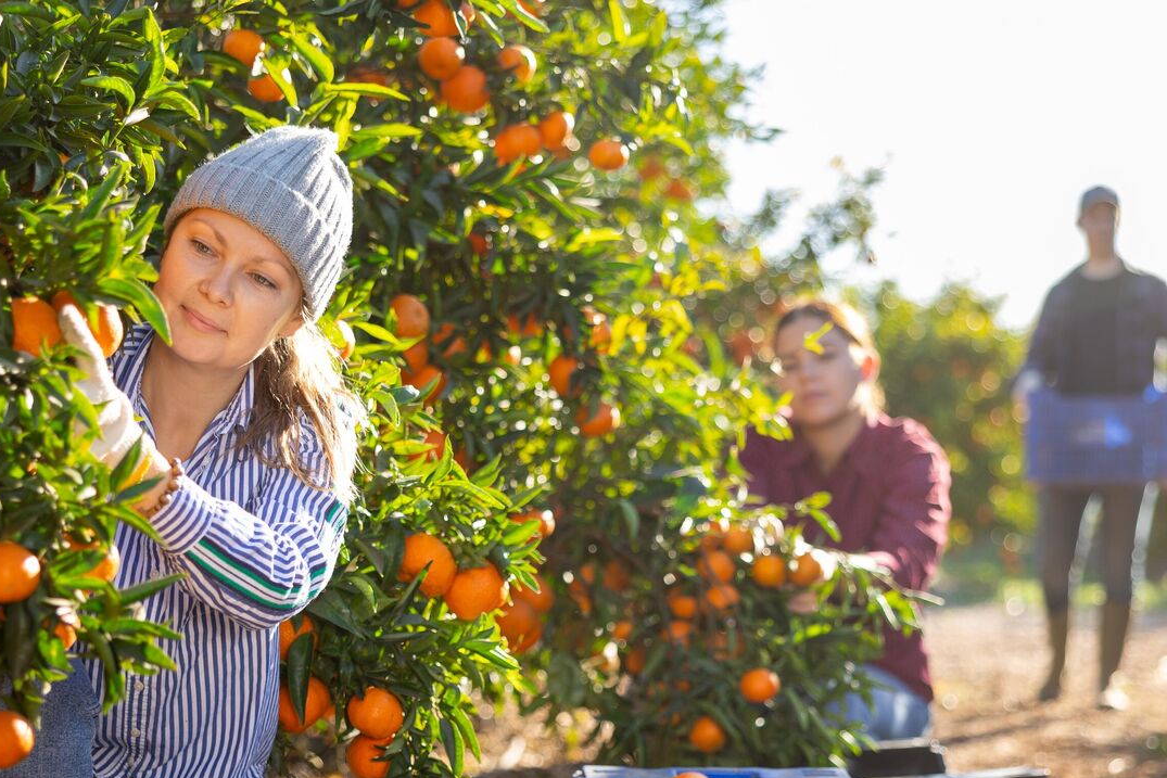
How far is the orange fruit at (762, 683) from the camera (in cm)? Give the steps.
Endpoints: (739, 685), (780, 685)
Actual size ≈ 8.8 cm
Size in the image = 780 - 739 = 41 px
Focal length ≈ 1380 px
Depth = focal length × actual size / size in the image = 1380 × 8.8 / 41 = 296.2 cm
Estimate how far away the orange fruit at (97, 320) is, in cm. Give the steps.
Endpoints: (57, 292), (119, 347)
Actual size ≈ 10.2 cm
Size in the image = √((119 - 57)² + (347 - 292)²) = 83 px
Depth = focal length × actual size / size in the image = 1380 × 10.2 / 83 = 169.6 cm
